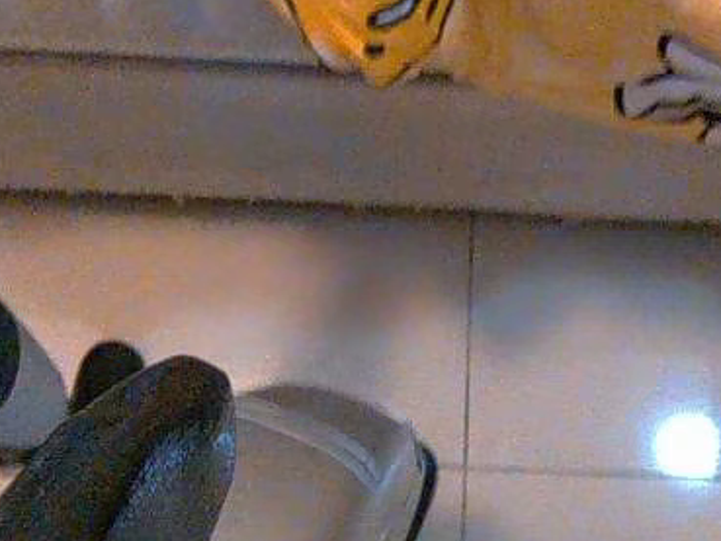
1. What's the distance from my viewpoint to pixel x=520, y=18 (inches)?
~16.8 in
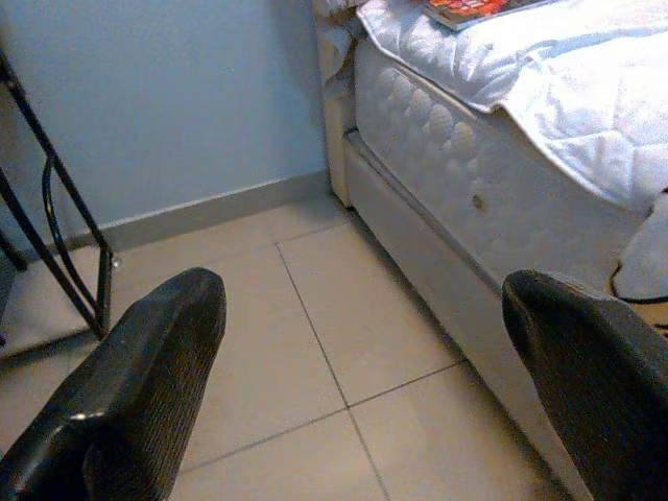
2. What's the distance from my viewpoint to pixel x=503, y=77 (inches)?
~21.3 in
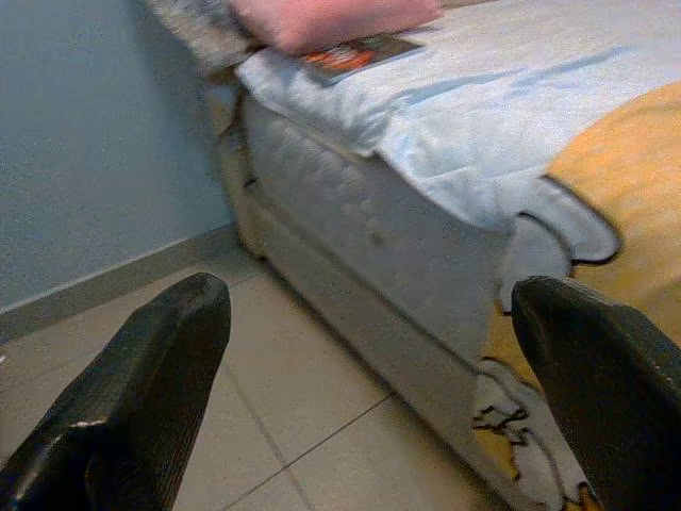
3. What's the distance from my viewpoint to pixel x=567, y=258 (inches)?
~15.3 in
